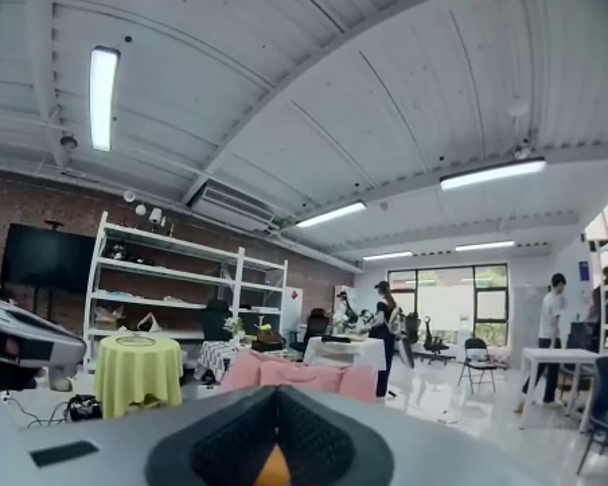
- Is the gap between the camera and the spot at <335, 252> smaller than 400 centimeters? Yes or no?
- No
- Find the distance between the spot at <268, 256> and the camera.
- 422 centimeters
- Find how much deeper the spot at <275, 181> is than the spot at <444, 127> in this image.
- 115 centimeters
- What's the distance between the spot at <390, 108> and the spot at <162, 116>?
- 220 centimeters
